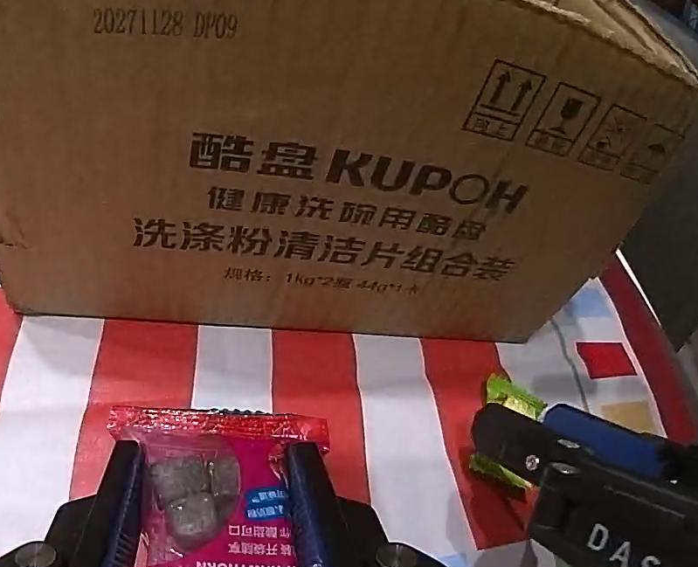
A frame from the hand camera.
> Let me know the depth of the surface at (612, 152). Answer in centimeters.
15.5 centimeters or so.
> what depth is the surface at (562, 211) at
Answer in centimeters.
It's about 17.5 centimeters away.
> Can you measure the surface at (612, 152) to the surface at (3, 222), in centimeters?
19.3 centimeters or so.
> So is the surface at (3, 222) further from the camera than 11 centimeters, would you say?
Yes
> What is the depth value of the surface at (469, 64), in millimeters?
It's roughly 126 millimeters from the lens.
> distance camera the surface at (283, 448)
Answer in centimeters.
Looks like 12.0 centimeters.
